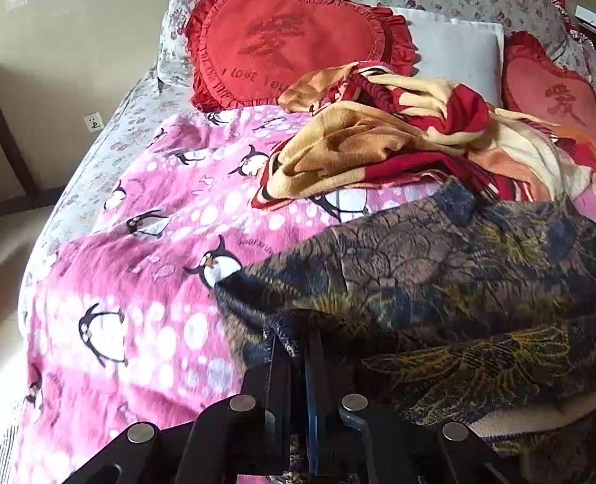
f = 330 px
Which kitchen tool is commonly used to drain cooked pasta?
A colander
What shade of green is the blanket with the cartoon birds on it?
It's pink, not green.
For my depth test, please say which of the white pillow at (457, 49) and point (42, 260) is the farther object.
The white pillow at (457, 49).
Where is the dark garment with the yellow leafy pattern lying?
It is lying on top of the penguin blanket on the bed.
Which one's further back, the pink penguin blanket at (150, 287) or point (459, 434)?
The pink penguin blanket at (150, 287).
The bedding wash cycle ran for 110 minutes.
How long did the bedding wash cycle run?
110 minutes
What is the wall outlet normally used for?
Plugging in electrical devices
